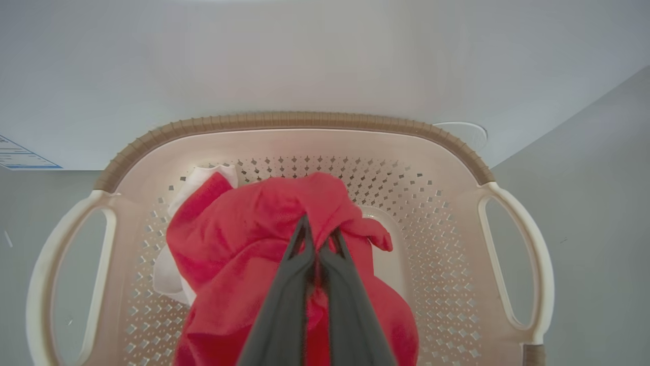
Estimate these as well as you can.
**Question:** Tell me which of the basket at (304, 120) and the surface at (483, 62) sits nearer to the lens.
**Answer:** The surface at (483, 62)

**Question:** What's the range from the camera to the surface at (326, 116) in inches?
**Answer:** 7.5 inches

**Question:** Find the distance between the basket at (304, 120) and the surface at (534, 92). Answer in inches.
**Answer:** 6.8 inches

**Question:** I'm wondering how far the surface at (326, 116) is from the surface at (483, 62). Answer in inches.
**Answer:** 4.3 inches

**Question:** depth of the surface at (245, 176)
Answer in inches.
**Answer:** 9.4 inches

**Question:** For my depth test, please say which of the surface at (59, 92) and the surface at (534, 92) is the farther object.
**Answer:** The surface at (534, 92)

**Question:** Which sits further from the lens, the surface at (362, 190) or the surface at (481, 278)?
**Answer:** The surface at (362, 190)

